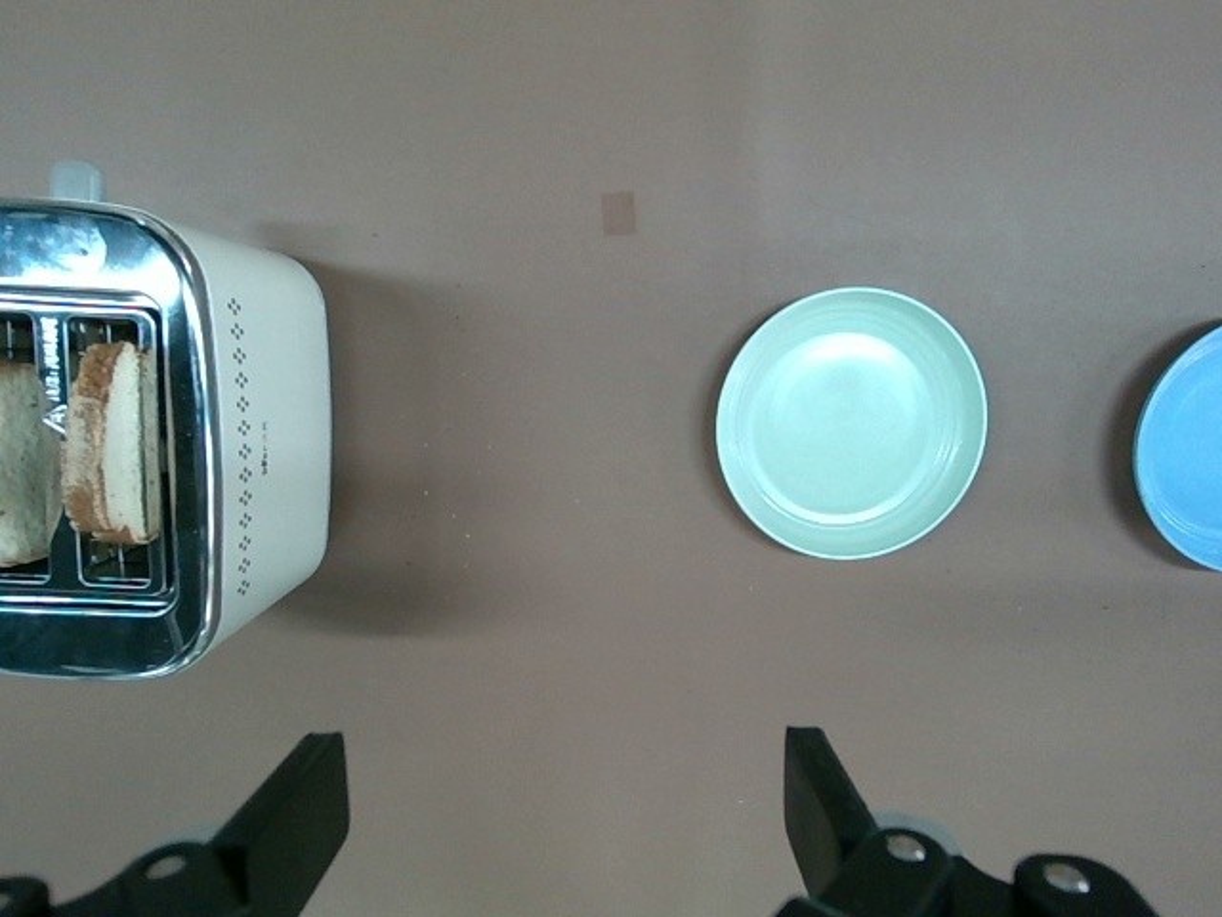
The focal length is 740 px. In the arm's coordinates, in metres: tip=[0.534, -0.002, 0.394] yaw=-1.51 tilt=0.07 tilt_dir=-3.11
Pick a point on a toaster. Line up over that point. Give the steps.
Toaster: at (226, 316)
Where the gripper would land: (604, 463)
Offset right in the picture ≈ -0.195 m
Offset up in the picture ≈ 0.109 m
Picture right, in the arm's axes = (cos(yaw), sin(yaw)) = (cos(-1.51), sin(-1.51)) = (0.061, -0.998)
Picture up, in the arm's axes = (-sin(yaw), cos(yaw)) = (0.998, 0.061)
Move = offset right · picture right + offset up · picture up = -0.195 · (0.061, -0.998) + 0.109 · (0.998, 0.061) = (0.097, 0.201) m
New position = tip + move = (0.534, -0.002) + (0.097, 0.201) = (0.631, 0.199) m
Length of the move = √(0.097² + 0.201²) = 0.223 m
Lined up before the move (within 0.02 m)? 0.223 ≥ 0.02, so no
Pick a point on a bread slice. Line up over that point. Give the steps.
Bread slice: at (111, 449)
Where the gripper would land: (604, 463)
Offset right in the picture ≈ -0.226 m
Offset up in the picture ≈ 0.046 m
Picture right, in the arm's axes = (cos(yaw), sin(yaw)) = (cos(-1.51), sin(-1.51)) = (0.061, -0.998)
Picture up, in the arm's axes = (-sin(yaw), cos(yaw)) = (0.998, 0.061)
Move = offset right · picture right + offset up · picture up = -0.226 · (0.061, -0.998) + 0.046 · (0.998, 0.061) = (0.032, 0.228) m
New position = tip + move = (0.534, -0.002) + (0.032, 0.228) = (0.566, 0.226) m
Length of the move = √(0.032² + 0.228²) = 0.230 m
Lined up before the move (within 0.02 m)? 0.230 ≥ 0.02, so no
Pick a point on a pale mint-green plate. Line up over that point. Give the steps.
Pale mint-green plate: at (850, 409)
Where the gripper would land: (604, 463)
Offset right in the picture ≈ 0.186 m
Offset up in the picture ≈ 0.037 m
Picture right, in the arm's axes = (cos(yaw), sin(yaw)) = (cos(-1.51), sin(-1.51)) = (0.061, -0.998)
Picture up, in the arm's axes = (-sin(yaw), cos(yaw)) = (0.998, 0.061)
Move = offset right · picture right + offset up · picture up = 0.186 · (0.061, -0.998) + 0.037 · (0.998, 0.061) = (0.048, -0.183) m
New position = tip + move = (0.534, -0.002) + (0.048, -0.183) = (0.582, -0.185) m
Length of the move = √(0.048² + (-0.183)²) = 0.189 m
Lined up before the move (within 0.02 m)? 0.189 ≥ 0.02, so no
